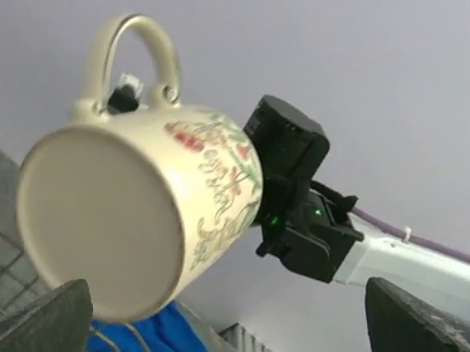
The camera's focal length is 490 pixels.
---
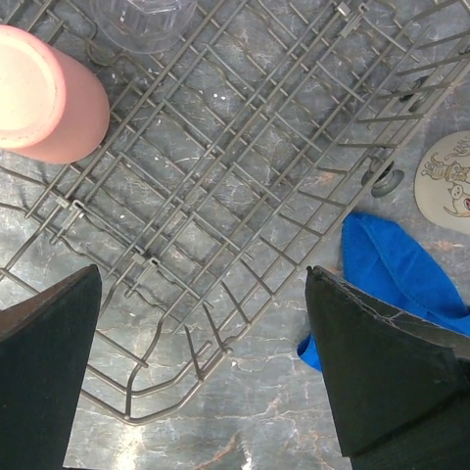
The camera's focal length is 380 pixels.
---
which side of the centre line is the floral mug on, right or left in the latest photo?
right
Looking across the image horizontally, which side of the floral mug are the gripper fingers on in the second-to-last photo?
right
